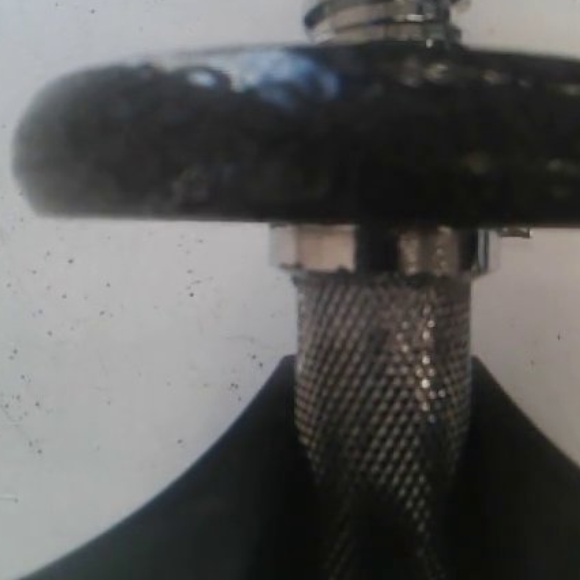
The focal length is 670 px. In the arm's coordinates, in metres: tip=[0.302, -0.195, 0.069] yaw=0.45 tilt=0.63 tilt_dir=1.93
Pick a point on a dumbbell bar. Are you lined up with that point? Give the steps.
Dumbbell bar: at (383, 377)
Where the gripper would land if it went straight down: (378, 401)
Offset right in the image ~ -0.003 m
Offset up in the image ~ 0.003 m
Image right, in the arm's axes = (cos(yaw), sin(yaw)) = (cos(0.45), sin(0.45)) = (0.900, 0.435)
Image up, in the arm's axes = (-sin(yaw), cos(yaw)) = (-0.435, 0.900)
Move = offset right * image right + offset up * image up = -0.003 * (0.900, 0.435) + 0.003 * (-0.435, 0.900) = (-0.004, 0.001) m
Goal = tip + move = (0.302, -0.195) + (-0.004, 0.001) = (0.298, -0.194) m
Distance to move = sqrt((-0.004)**2 + 0.001**2) = 0.004 m
Lined up (within 0.02 m)? 0.004 < 0.02, so yes
